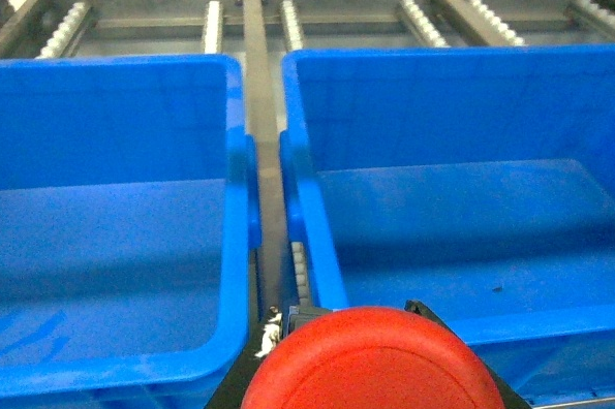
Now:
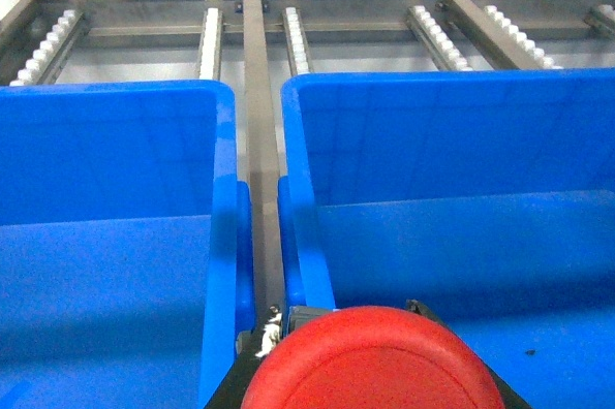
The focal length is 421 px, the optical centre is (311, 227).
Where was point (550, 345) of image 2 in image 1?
[515, 285]
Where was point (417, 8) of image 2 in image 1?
[406, 1]
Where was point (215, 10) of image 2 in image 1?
[216, 3]
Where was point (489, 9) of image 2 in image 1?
[474, 2]
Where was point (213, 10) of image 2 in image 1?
[214, 3]
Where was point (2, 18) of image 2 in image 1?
[17, 9]
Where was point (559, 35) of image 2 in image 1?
[540, 27]
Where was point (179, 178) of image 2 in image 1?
[191, 143]
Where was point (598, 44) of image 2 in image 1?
[578, 36]
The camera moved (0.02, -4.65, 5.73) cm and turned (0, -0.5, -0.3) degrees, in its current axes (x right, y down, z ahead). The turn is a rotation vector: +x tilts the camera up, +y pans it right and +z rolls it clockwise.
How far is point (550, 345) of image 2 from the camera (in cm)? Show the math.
In image 1: (515, 285)
Lens distortion: small
Without the rotation = (515, 285) rotated by (0, 0.5, 0.3) degrees = (519, 286)
Parallax in y = 286 - 345 = -59 px
Pixels from centre = 286 - 227 = 59 px
Depth = (focal length × move down - pixels from centre × move ahead) / parallax = (421 × (-4.65) - 59 × 5.73) / (-59) = (-1957.65 - 338.07) / (-59) = -2295.72 / (-59) = 38.9 cm
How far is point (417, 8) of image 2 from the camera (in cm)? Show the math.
In image 1: (406, 1)
Lens distortion: small
Without the rotation = (406, 1) rotated by (0, 0.5, 0.3) degrees = (411, 1)
Parallax in y = 1 - 8 = -7 px, too small to triangulate
Depth by eye ≈ 90.7 cm
